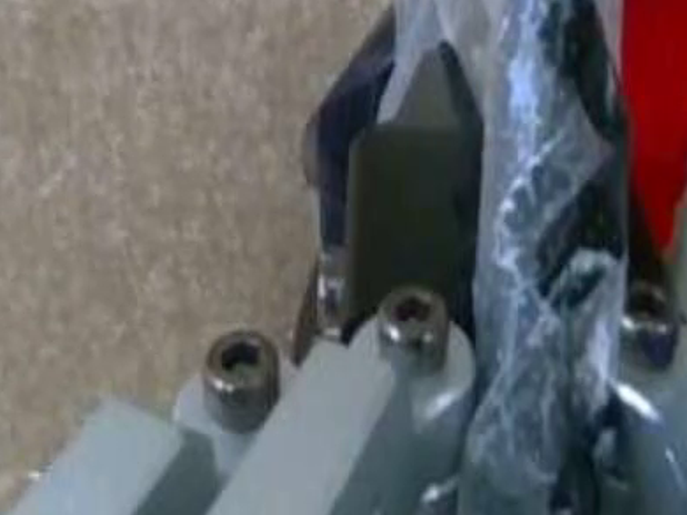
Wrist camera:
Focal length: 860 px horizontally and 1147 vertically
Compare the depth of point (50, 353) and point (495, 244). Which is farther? point (50, 353)
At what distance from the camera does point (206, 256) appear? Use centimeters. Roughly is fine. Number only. 37
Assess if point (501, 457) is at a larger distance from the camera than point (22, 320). no
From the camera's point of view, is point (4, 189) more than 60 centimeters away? no
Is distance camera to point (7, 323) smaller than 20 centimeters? no
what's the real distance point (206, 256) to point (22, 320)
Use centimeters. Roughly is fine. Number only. 8
